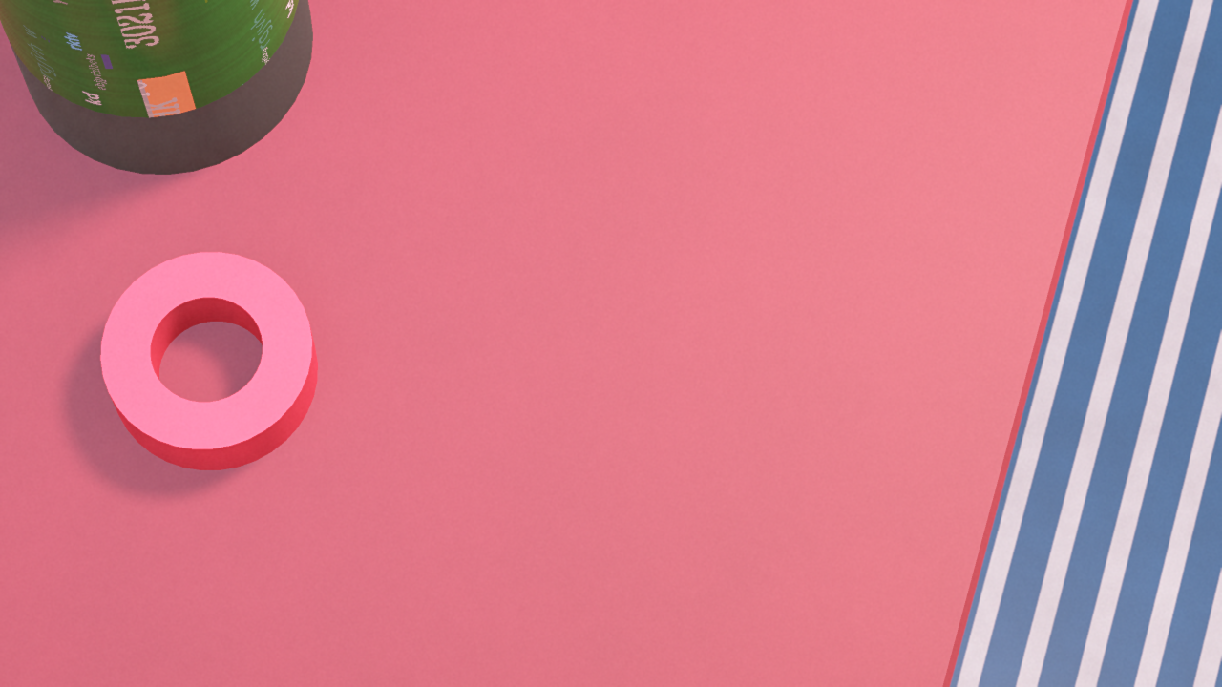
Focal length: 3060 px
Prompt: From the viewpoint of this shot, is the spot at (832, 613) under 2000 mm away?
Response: Yes

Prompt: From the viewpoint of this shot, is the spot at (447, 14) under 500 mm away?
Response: No

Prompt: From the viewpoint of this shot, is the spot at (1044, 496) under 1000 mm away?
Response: No

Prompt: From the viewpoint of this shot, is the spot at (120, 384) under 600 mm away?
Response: No

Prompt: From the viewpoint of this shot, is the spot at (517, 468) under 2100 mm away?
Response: Yes

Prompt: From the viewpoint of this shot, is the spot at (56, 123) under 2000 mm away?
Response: Yes

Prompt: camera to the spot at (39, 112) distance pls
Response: 914 mm

